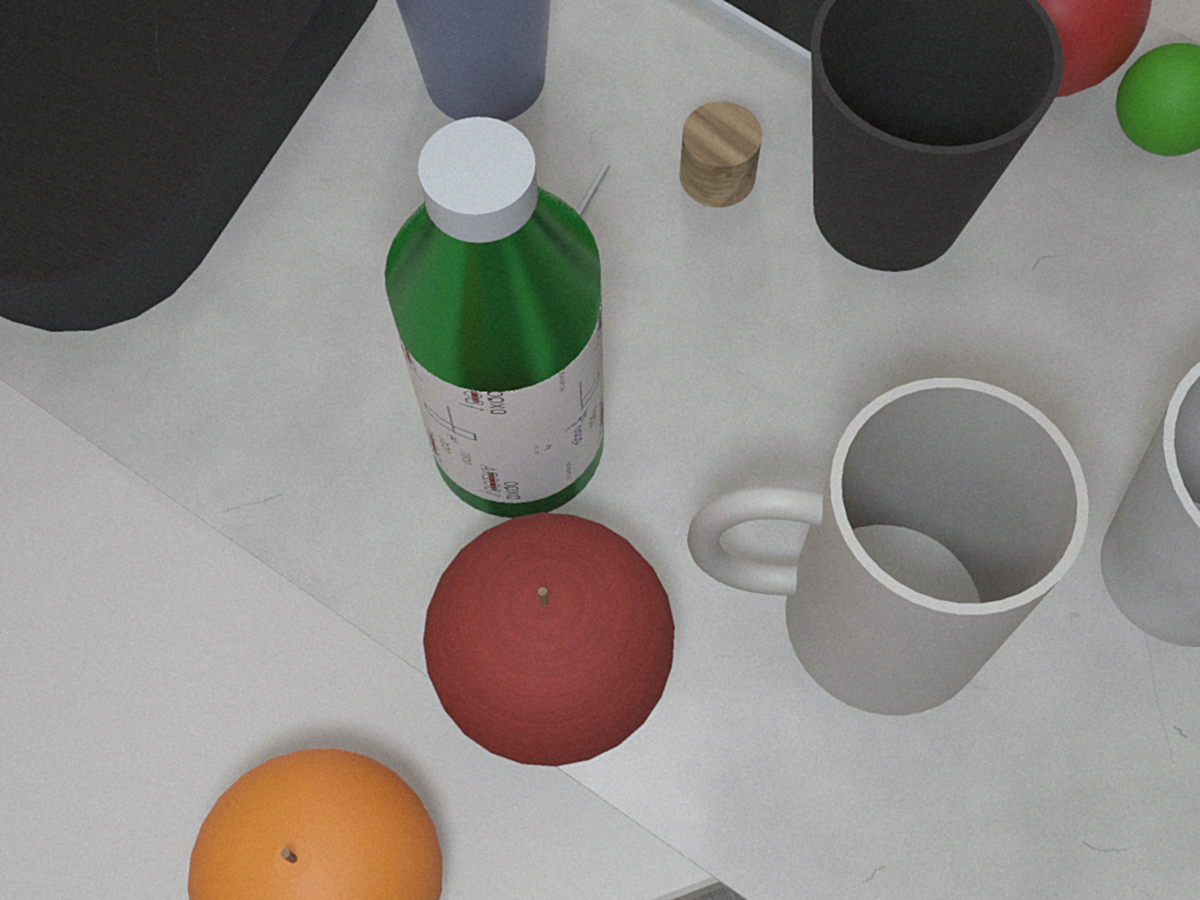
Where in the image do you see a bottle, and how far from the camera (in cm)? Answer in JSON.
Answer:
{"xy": [500, 323], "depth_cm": 38.6}

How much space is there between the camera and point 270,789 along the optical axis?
15.83 inches

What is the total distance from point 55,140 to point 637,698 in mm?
337

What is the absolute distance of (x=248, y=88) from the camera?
1.889ft

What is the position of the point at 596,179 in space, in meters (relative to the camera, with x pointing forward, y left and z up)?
(0.556, 0.001, 0.107)

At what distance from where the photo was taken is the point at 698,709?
472 millimetres

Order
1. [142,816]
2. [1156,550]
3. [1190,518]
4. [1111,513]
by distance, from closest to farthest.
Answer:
[1190,518] < [1156,550] < [142,816] < [1111,513]

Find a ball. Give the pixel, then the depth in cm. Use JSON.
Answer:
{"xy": [1162, 100], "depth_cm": 52.8}

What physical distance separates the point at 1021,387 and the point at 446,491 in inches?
8.45

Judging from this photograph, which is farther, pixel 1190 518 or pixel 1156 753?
pixel 1156 753

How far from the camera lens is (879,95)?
53.6cm

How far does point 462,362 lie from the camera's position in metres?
0.39

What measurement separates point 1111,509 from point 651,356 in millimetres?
174

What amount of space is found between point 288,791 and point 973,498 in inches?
9.01

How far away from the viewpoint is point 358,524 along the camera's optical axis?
50.0cm

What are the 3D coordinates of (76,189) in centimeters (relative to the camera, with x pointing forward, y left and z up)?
(55.6, 20.7, 10.3)

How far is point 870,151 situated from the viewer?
46.4 centimetres

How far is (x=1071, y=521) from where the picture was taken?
0.38 metres
